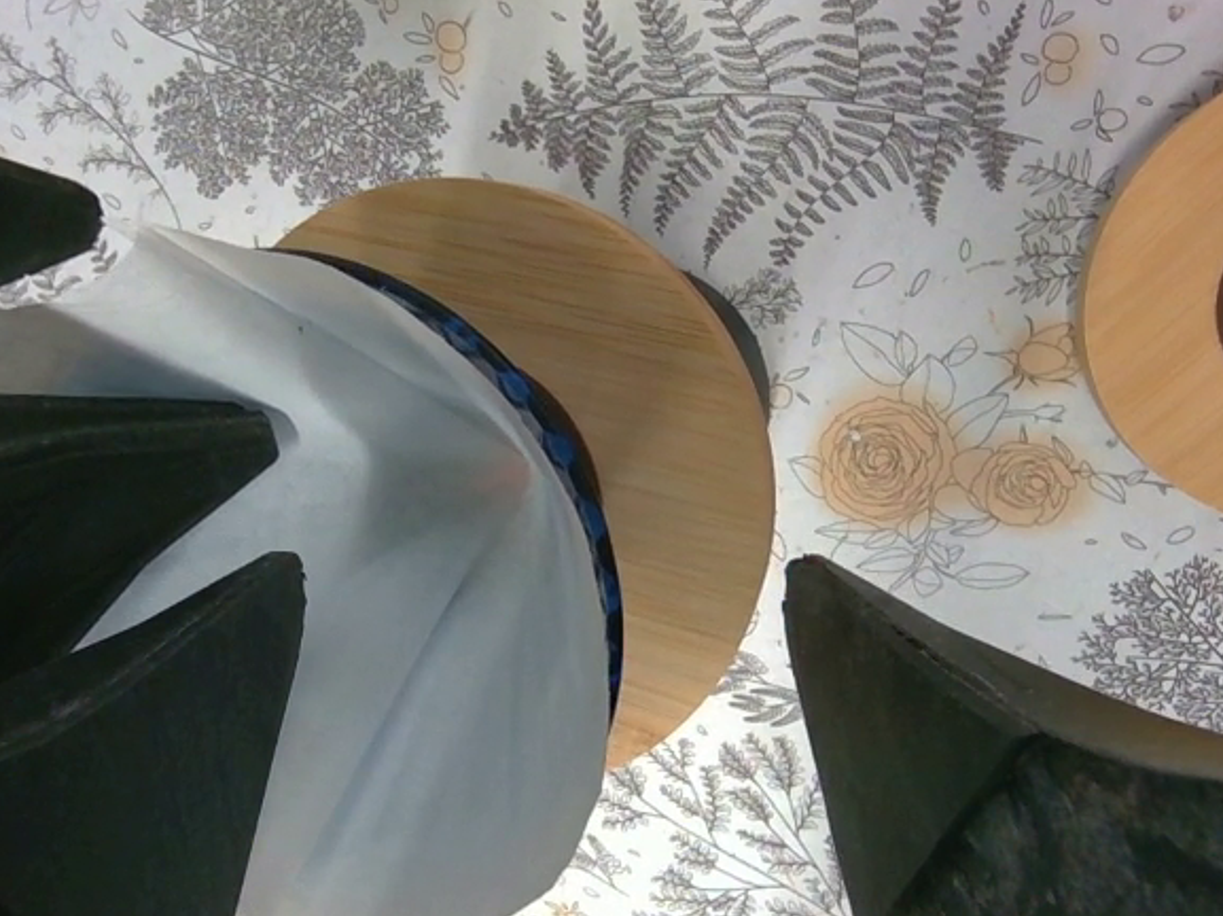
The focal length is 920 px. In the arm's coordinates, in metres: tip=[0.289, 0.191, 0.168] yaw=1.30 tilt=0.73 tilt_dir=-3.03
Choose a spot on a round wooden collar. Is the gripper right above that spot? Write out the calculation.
Round wooden collar: pixel (573, 295)
Where the gripper would land: (706, 416)
Offset right in the image ≈ -0.001 m
Offset up in the image ≈ 0.043 m
Image right, in the arm's axes = (cos(yaw), sin(yaw)) = (cos(1.30), sin(1.30)) = (0.267, 0.964)
Image up, in the arm's axes = (-sin(yaw), cos(yaw)) = (-0.964, 0.267)
Move = offset right * image right + offset up * image up = -0.001 * (0.267, 0.964) + 0.043 * (-0.964, 0.267) = (-0.042, 0.011) m
Target = tip + move = (0.289, 0.191) + (-0.042, 0.011) = (0.247, 0.202) m
Length of the move = sqrt((-0.042)^2 + 0.011^2) = 0.043 m
Lined up (within 0.02 m)? 0.043 >= 0.02, so no
